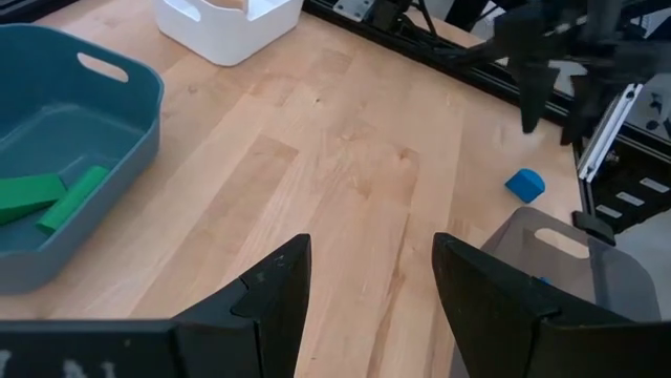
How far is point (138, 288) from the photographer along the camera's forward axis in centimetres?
26.4

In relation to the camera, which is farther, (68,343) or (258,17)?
(258,17)

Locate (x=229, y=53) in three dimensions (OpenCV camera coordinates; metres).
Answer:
(-0.134, -0.171, 0.415)

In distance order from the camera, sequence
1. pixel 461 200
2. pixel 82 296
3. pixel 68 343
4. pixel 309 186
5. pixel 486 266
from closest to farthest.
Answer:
pixel 68 343 → pixel 486 266 → pixel 82 296 → pixel 309 186 → pixel 461 200

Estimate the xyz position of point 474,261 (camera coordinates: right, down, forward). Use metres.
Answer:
(0.033, 0.017, 0.081)

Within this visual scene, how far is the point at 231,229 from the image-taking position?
0.311m

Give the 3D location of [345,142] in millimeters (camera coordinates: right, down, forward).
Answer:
(9, -60, 410)

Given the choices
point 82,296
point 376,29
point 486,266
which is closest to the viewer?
point 486,266

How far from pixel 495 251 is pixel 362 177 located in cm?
15.6

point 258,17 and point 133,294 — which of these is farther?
point 258,17

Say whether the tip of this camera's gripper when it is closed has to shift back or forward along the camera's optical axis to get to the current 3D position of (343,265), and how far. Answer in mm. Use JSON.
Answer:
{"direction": "forward", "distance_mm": 211}

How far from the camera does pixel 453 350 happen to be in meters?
0.300

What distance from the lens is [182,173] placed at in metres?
0.331

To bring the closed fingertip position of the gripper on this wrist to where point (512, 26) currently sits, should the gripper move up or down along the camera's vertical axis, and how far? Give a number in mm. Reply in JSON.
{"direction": "up", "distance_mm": 160}

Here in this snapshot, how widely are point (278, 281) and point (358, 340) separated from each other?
0.241 m

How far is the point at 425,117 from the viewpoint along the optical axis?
47.9cm

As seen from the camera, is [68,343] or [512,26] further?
[512,26]

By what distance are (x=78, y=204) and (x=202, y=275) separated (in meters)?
0.110

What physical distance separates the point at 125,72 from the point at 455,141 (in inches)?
15.57

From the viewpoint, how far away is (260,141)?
378mm

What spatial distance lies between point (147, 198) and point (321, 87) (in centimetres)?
25.8

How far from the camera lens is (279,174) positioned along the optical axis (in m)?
0.359

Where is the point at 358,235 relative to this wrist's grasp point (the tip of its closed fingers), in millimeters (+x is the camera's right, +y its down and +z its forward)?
(10, 24, 233)

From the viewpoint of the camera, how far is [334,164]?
0.387 meters

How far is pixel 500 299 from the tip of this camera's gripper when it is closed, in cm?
4.8

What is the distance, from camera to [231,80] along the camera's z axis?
42.1 cm

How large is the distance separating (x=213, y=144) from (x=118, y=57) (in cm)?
11.1
